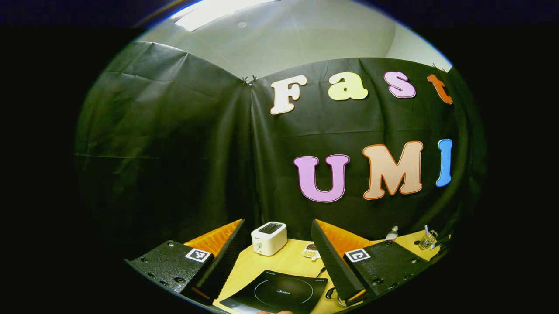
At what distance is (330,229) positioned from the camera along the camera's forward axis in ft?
0.383

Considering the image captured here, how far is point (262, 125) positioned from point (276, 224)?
0.760 metres

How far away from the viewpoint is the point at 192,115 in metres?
0.596

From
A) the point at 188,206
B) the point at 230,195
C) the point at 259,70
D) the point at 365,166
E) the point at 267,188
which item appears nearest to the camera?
the point at 188,206

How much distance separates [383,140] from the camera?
56.6 centimetres

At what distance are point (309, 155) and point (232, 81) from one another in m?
0.872

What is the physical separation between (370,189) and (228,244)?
0.714 meters

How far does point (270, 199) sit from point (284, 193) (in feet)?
0.378

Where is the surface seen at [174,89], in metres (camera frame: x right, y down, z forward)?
(-0.540, -0.408, 0.482)

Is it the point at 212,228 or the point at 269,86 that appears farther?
the point at 269,86

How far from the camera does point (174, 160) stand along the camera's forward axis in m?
0.501

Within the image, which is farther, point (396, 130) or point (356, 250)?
point (396, 130)

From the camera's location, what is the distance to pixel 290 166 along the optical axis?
0.846 meters

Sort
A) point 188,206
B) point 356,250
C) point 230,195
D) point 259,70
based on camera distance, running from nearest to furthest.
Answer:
point 356,250, point 188,206, point 230,195, point 259,70

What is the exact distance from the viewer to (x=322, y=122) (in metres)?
0.750

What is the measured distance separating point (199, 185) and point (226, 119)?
479mm

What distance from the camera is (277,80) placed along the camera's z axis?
0.954m

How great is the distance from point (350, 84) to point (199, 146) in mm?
947

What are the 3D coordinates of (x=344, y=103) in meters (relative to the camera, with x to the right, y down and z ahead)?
(0.375, -0.358, 0.678)

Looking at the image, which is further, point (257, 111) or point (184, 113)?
point (257, 111)

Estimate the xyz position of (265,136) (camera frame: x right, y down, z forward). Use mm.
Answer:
(-92, -173, 953)

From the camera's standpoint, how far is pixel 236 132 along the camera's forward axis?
86.3cm

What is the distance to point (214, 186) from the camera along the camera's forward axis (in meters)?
0.658
